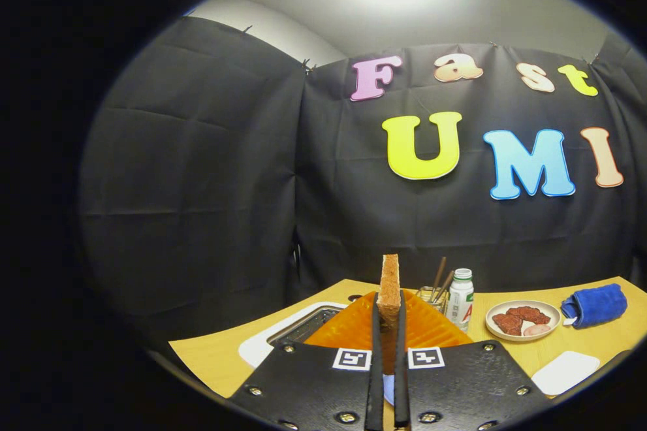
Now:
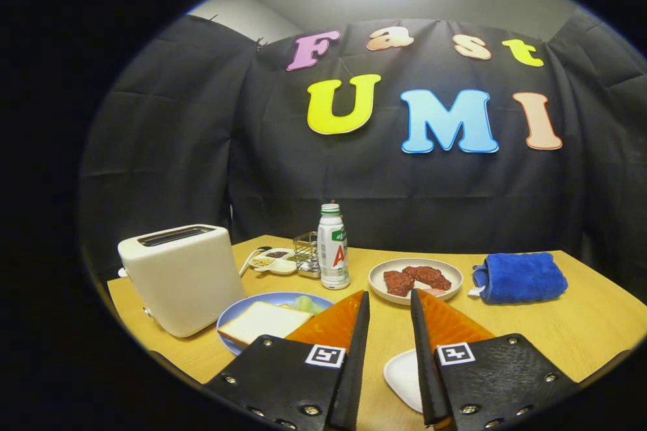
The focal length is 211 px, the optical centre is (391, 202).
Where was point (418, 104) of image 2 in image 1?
[502, 147]
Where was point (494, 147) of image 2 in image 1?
[572, 189]
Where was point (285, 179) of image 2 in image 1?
[370, 225]
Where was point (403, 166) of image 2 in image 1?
[492, 213]
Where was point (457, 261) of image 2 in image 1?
[545, 298]
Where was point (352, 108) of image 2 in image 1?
[438, 150]
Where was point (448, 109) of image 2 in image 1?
[530, 152]
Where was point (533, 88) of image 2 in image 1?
[595, 122]
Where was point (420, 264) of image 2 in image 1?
[520, 304]
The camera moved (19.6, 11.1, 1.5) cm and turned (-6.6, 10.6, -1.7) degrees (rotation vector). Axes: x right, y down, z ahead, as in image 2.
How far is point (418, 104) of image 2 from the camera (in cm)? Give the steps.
Same point in image 1: (502, 147)
Lens distortion: too large to triangulate
Depth: about 70.1 cm
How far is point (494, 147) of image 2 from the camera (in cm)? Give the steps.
Same point in image 1: (572, 189)
Lens distortion: too large to triangulate
Depth: about 65.7 cm
